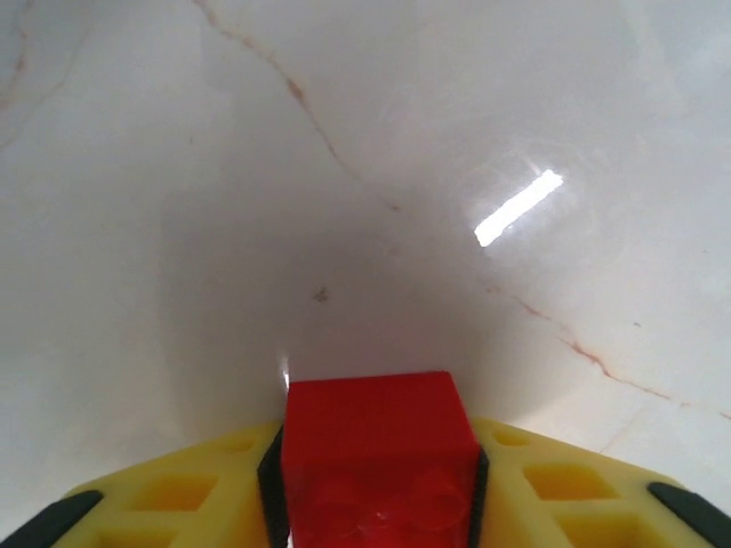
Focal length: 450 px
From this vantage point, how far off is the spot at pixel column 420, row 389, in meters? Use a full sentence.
Along the camera's viewing axis, the spot at pixel column 420, row 389 is 0.081 m out.
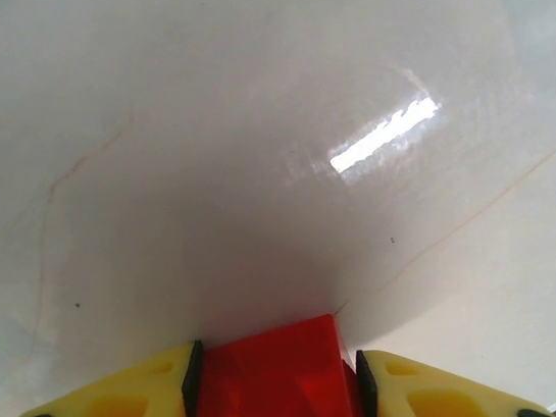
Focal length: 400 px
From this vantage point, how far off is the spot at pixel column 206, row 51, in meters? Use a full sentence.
Along the camera's viewing axis, the spot at pixel column 206, row 51 is 0.066 m out.
